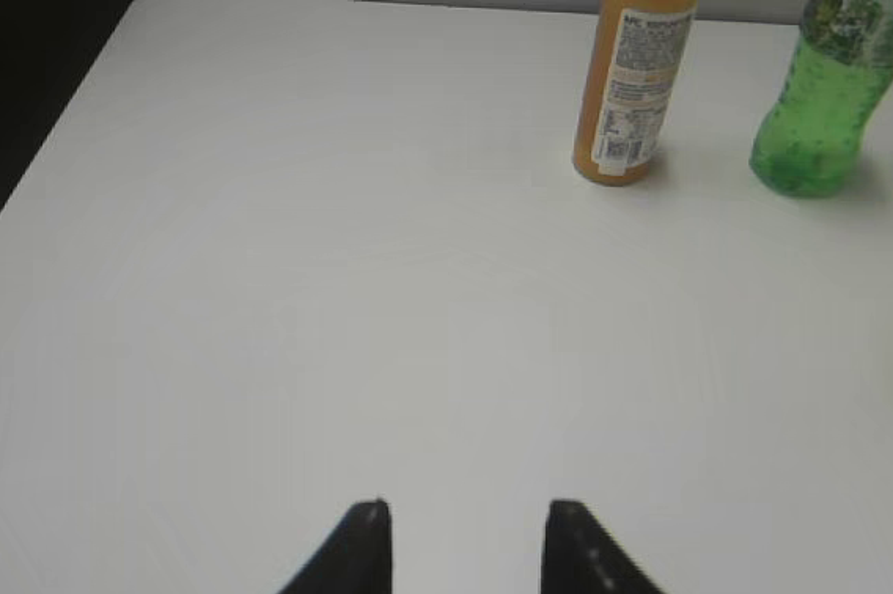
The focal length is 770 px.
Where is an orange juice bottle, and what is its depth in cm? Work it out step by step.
Pixel: (629, 91)
Edges: (585, 80), (670, 97)
Apparent size = √((670 − 585)² + (97 − 80)²) = 87 px
True size ≈ 5.0 cm
Depth = focal length × true size / apparent size = 770 × 5.0 / 87 = 44.3 cm
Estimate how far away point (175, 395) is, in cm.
38.3
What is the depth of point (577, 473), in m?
0.36
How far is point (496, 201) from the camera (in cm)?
48.0
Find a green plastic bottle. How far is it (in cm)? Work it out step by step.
Pixel: (827, 98)
Edges: (790, 63), (876, 106)
Apparent size = √((876 − 790)² + (106 − 63)²) = 96 px
True size ≈ 5.3 cm
Depth = focal length × true size / apparent size = 770 × 5.3 / 96 = 42.5 cm
